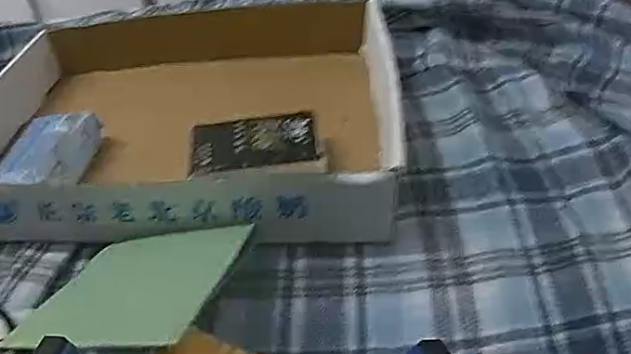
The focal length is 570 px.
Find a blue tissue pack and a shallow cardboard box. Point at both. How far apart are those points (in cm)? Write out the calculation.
Blue tissue pack: at (51, 151), depth ≈ 28.8 cm
Shallow cardboard box: at (165, 215), depth ≈ 24.4 cm
Difference across the image ≈ 7.3 cm
Depth difference = 28.8 - 24.4 = 4.4 cm
Total distance = sqrt(difference across the image^2 + depth difference^2) = sqrt(7.3^2 + 4.4^2) = 8.5 cm
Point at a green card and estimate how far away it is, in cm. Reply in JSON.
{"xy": [138, 294], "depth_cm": 19.4}
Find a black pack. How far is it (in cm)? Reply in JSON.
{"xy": [258, 142], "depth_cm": 27.2}
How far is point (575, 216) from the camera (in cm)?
22.9
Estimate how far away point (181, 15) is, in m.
0.375
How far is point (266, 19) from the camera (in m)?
0.369
